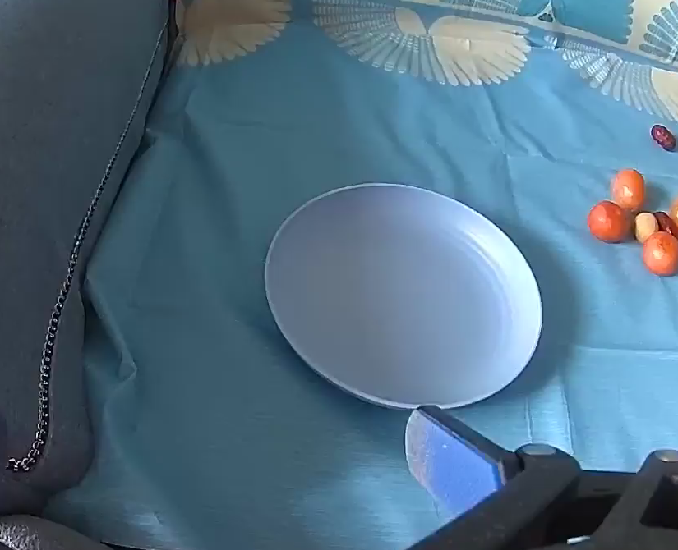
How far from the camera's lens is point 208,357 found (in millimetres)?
381

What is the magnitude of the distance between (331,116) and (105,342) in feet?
1.046

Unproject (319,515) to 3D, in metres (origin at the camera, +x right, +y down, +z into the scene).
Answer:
(-0.007, 0.136, 0.329)

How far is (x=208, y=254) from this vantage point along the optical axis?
0.439 m

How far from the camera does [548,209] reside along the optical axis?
0.527m

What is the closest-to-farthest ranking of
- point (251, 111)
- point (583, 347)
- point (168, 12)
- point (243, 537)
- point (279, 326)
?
point (243, 537) < point (279, 326) < point (583, 347) < point (251, 111) < point (168, 12)

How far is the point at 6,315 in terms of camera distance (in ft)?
0.920

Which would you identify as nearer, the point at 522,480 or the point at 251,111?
the point at 522,480

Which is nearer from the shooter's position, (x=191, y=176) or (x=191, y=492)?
(x=191, y=492)

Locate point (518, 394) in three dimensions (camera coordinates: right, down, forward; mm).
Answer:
(123, 80, 398)

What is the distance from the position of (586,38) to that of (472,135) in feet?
0.960

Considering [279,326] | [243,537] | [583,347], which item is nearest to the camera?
[243,537]

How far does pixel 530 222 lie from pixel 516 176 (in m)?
0.059

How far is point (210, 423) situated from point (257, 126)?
301 mm

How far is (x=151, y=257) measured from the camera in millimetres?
429

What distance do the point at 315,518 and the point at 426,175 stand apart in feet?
1.046

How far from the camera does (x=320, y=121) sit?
1.856 feet

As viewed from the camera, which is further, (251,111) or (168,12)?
(168,12)

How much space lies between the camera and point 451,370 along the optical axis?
0.397 m

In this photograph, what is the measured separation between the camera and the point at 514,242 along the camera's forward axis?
499mm

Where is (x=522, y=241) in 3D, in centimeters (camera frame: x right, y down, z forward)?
(15.5, -2.7, 49.9)

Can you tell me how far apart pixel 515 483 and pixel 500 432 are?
30.3cm

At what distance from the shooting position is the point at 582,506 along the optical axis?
0.308 ft
